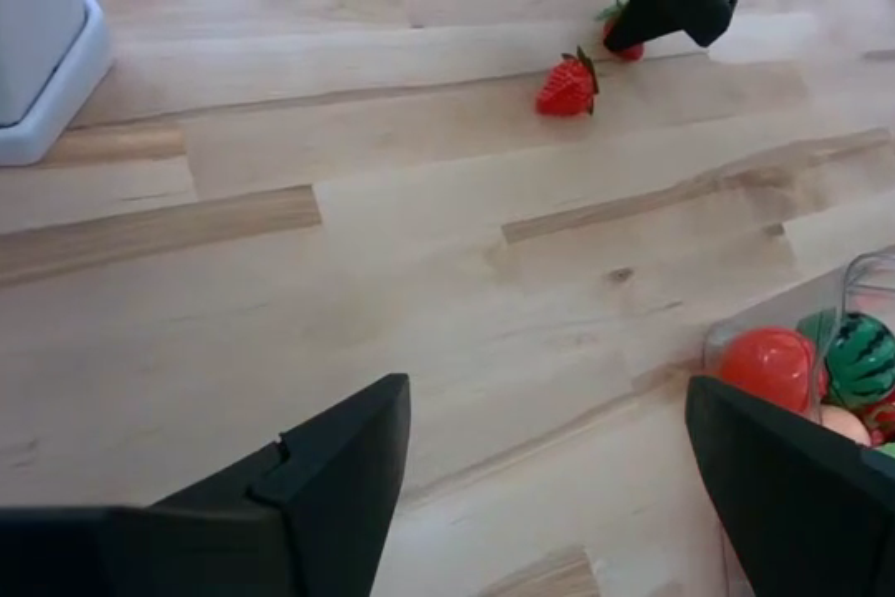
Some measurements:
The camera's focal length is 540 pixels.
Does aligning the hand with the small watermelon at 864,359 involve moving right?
yes
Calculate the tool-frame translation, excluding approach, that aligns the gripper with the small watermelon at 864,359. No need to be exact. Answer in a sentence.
To line the gripper up with the small watermelon at 864,359 in its own frame, it should move 203 mm to the right and 82 mm down.
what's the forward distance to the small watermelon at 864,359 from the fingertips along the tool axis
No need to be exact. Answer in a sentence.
The approach depth from the fingertips to the small watermelon at 864,359 is about 188 mm.
